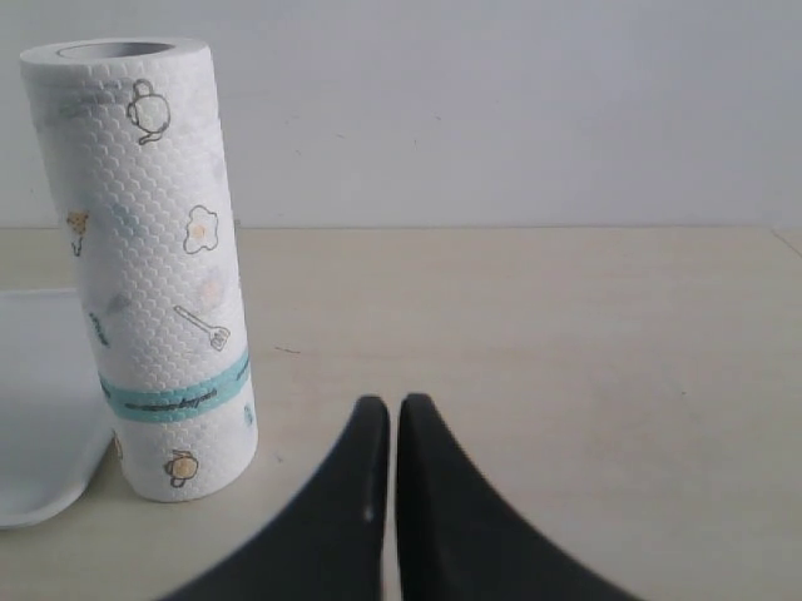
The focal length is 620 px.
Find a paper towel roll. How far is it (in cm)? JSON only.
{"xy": [123, 109], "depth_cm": 26.5}
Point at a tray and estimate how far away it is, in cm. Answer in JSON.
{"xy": [54, 412], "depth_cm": 43.5}
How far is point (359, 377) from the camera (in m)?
0.47
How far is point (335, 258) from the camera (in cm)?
64.9
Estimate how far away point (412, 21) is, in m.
0.60
